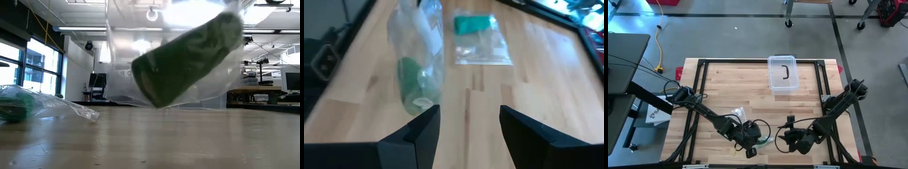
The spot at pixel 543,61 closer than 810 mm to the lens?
yes
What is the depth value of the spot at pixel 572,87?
The depth is 445 mm.
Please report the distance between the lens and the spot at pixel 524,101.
The depth is 354 mm.
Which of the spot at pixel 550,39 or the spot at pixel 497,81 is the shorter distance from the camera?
The spot at pixel 497,81, I think.
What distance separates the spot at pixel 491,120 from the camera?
299 mm.
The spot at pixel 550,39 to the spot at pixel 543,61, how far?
143 mm or so.
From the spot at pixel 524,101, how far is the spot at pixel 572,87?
Roughly 208 mm in a straight line.
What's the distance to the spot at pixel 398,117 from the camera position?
It's roughly 245 mm from the lens.
